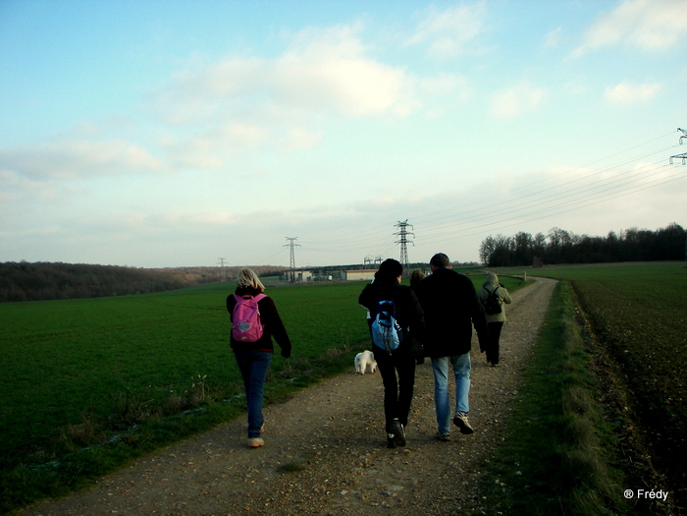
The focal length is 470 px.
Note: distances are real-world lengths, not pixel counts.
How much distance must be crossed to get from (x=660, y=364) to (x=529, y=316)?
395 inches

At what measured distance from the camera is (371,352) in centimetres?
1098

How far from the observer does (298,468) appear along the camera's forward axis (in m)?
5.04

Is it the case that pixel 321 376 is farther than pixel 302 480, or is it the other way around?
pixel 321 376

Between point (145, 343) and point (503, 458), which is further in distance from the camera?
point (145, 343)

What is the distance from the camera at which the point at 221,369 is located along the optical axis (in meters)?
13.2

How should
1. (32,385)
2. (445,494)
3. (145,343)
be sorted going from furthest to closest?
(145,343)
(32,385)
(445,494)

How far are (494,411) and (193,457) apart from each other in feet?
13.8

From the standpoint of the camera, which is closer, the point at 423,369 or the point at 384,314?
the point at 384,314

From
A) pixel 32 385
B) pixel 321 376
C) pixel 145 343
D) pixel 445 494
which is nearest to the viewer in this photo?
pixel 445 494

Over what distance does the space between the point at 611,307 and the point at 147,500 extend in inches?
955

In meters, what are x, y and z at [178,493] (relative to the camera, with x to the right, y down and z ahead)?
(-1.60, 2.28, 4.59)

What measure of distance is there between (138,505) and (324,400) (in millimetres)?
4024

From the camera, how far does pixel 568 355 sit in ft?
34.5

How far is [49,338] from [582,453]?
28.7 meters

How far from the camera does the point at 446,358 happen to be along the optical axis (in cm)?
591

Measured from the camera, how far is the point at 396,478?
475cm

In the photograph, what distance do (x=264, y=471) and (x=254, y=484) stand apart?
1.04 ft

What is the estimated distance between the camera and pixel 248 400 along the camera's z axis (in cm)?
589

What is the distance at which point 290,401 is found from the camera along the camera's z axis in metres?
8.14

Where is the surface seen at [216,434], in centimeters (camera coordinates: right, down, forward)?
(-173, 241, 645)

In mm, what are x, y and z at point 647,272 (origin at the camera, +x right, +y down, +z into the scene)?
(44721, 2167, 69688)

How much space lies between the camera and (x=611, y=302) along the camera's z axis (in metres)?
26.2
